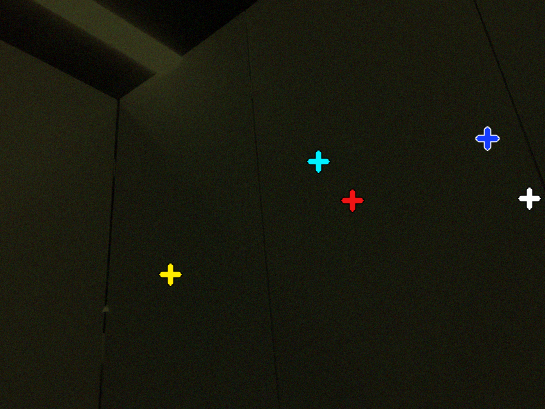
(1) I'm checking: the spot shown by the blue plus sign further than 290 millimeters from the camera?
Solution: Yes
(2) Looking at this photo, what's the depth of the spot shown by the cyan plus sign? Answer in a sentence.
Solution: Its depth is about 796 millimeters.
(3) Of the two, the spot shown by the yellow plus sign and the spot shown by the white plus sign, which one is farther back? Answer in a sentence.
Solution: I'd go with the spot shown by the yellow plus sign.
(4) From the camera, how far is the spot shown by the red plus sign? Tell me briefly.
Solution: Approximately 729 millimeters.
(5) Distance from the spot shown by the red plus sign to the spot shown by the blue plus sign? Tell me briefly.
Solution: Somewhere around 193 millimeters.
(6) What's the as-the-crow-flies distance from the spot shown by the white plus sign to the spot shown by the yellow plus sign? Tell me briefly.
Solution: 594 millimeters or so.
